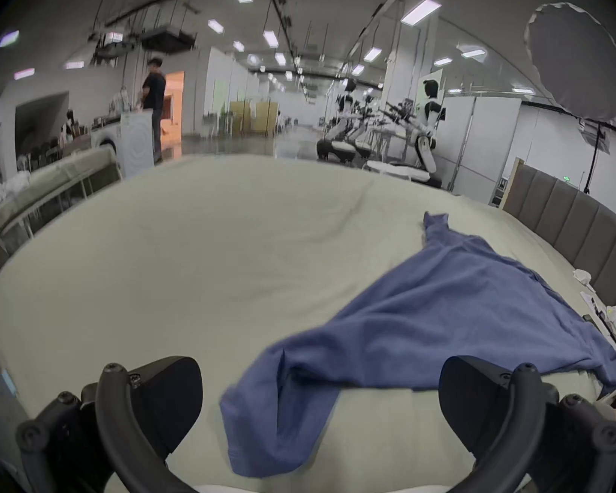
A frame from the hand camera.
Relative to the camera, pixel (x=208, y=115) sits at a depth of 5.47 m.
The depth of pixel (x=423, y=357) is 0.18 m.
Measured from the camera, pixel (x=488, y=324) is 0.21 m away.
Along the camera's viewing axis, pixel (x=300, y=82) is 6.05 m out.
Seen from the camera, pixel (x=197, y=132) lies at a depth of 5.60 m.
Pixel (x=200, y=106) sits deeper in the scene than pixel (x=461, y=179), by 2.47 m.
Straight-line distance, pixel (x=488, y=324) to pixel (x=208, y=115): 7.56 m.
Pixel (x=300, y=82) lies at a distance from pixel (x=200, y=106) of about 3.46 m.
